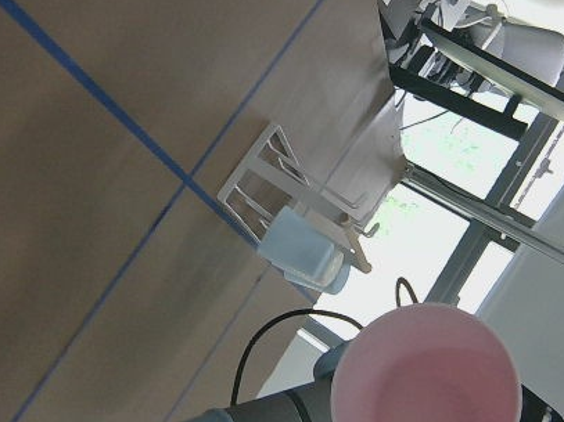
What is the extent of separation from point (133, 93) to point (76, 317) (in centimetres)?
28.1

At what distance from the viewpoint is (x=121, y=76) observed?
59.9cm

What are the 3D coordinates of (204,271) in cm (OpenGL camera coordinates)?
(-11.4, -8.9, -95.6)

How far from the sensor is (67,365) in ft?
2.560

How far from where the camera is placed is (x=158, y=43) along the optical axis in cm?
61.6

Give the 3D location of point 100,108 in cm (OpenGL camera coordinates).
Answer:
(-16.9, 9.6, -59.7)

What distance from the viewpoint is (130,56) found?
1.952 ft

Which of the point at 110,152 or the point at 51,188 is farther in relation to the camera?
the point at 110,152

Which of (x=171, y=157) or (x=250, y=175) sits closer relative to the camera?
(x=171, y=157)

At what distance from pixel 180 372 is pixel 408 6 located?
0.767m

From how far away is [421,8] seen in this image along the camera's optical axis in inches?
55.51

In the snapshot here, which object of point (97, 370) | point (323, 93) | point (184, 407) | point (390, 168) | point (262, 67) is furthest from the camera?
point (390, 168)

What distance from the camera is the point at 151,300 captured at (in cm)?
87.1

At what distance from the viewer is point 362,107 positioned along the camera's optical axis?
1135 millimetres

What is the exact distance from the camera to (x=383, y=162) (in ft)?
4.578

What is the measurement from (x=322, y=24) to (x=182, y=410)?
0.718 metres

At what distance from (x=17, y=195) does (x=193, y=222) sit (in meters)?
0.307

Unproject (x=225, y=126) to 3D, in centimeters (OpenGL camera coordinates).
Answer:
(-7.1, 10.5, -79.7)

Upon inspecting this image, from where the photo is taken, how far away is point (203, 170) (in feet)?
2.648

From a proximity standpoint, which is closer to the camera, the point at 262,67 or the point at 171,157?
the point at 171,157

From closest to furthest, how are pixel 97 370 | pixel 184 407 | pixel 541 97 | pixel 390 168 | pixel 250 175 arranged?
pixel 97 370 → pixel 250 175 → pixel 541 97 → pixel 184 407 → pixel 390 168

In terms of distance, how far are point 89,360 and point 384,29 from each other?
77.0cm

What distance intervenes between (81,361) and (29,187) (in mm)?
303
